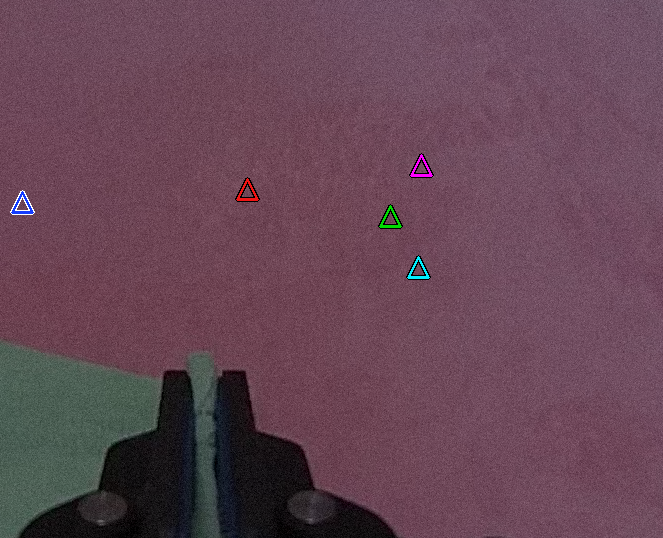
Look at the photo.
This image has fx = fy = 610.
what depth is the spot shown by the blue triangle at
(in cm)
15.5
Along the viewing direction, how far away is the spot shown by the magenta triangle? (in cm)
18.7
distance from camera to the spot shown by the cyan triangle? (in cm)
16.2
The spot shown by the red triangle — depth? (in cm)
17.1
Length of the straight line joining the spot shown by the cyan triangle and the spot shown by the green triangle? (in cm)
1.9
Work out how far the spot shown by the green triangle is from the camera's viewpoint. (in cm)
17.2
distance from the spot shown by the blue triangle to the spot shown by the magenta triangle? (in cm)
12.1
